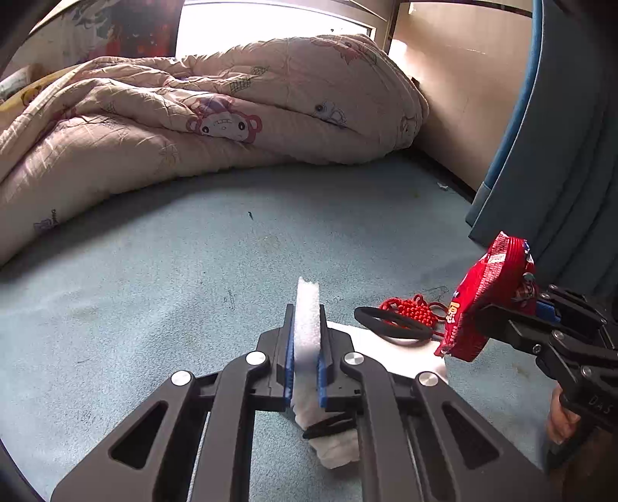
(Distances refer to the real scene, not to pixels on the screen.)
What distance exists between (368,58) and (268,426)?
463 mm

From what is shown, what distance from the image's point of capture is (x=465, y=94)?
35.1 cm

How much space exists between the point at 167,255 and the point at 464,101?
0.62m

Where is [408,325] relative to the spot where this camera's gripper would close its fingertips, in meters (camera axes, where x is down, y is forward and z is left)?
(0.007, 0.003, -0.063)

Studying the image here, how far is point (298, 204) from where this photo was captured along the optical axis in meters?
0.29

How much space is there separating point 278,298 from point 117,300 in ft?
0.46

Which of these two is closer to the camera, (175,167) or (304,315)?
(304,315)

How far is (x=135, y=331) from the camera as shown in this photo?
0.14 meters

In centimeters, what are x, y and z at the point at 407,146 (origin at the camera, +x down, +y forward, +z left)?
(-24.7, 45.6, -22.6)

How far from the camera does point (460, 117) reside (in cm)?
38.7

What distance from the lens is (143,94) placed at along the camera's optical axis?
8.12 inches

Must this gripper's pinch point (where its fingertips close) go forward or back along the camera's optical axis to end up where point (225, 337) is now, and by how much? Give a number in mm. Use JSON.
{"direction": "forward", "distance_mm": 20}

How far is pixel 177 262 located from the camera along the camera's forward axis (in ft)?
0.63

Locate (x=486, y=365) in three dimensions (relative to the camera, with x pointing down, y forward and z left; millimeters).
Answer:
(96, 149, -160)

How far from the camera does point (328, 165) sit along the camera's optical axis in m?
0.40

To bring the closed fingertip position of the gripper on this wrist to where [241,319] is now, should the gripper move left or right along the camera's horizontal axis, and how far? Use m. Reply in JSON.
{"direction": "left", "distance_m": 0.047}

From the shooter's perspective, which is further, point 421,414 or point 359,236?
point 359,236

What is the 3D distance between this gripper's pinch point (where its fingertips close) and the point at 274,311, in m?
0.05

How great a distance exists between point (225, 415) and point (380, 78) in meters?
0.44

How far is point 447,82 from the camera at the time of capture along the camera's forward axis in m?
0.38

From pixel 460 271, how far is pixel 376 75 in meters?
0.32

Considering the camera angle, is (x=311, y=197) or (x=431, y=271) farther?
(x=311, y=197)

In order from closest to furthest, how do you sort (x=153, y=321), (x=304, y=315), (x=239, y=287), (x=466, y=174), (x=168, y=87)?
(x=304, y=315)
(x=153, y=321)
(x=239, y=287)
(x=168, y=87)
(x=466, y=174)

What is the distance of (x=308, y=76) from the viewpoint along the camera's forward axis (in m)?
0.28

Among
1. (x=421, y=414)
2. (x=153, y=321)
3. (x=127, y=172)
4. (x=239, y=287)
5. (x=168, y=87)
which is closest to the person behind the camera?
(x=421, y=414)

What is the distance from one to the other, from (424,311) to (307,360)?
136mm

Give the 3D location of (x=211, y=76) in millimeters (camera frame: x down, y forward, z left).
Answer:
(-315, 300, 166)
